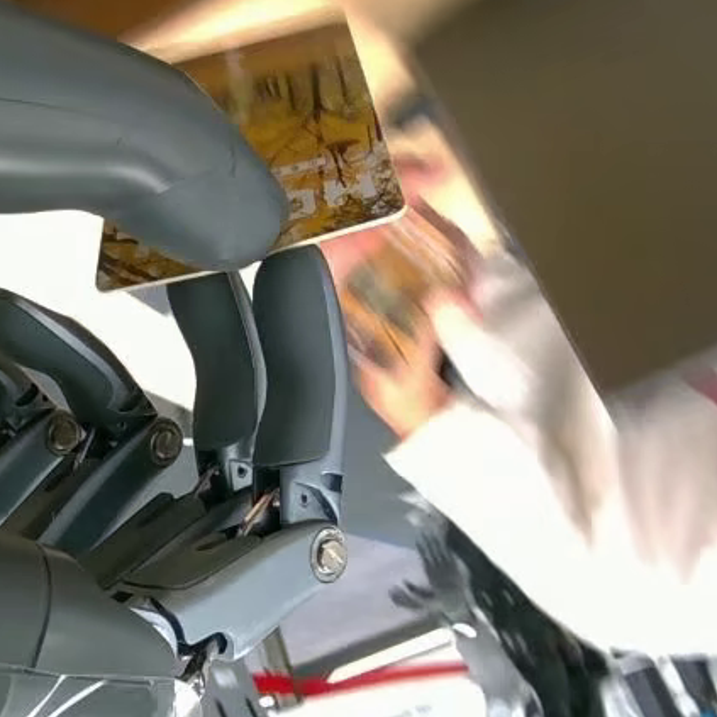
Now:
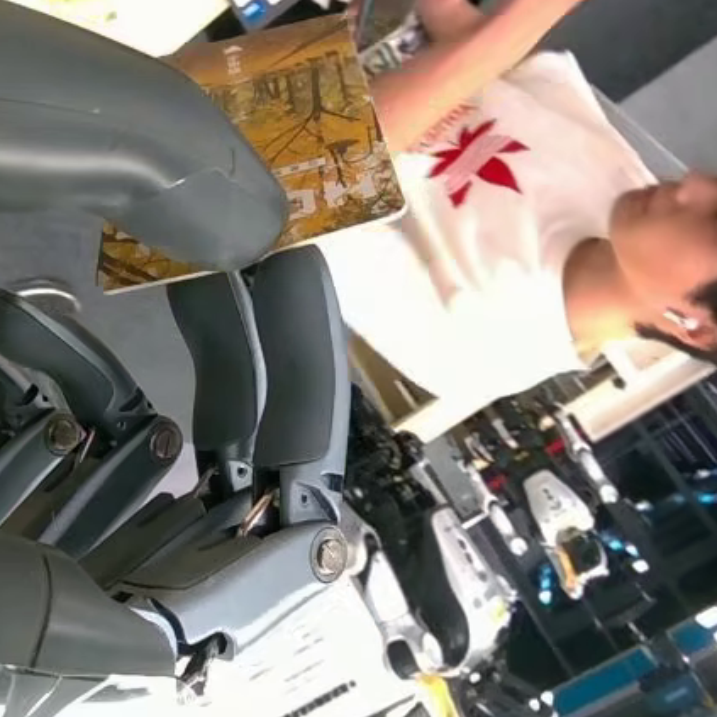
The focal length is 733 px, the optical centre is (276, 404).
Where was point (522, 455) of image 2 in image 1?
hidden
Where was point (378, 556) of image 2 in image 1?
out of view
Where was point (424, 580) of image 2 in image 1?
out of view
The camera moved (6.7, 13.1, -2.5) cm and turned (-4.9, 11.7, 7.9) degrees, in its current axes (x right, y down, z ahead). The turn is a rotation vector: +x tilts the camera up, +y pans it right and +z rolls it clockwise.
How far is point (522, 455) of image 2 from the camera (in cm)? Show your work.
Match in image 1: hidden, so can't triangulate
Depth ~ 418.1 cm
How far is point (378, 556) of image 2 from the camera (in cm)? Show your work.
Match in image 1: out of view, so can't triangulate
Depth ~ 184.4 cm
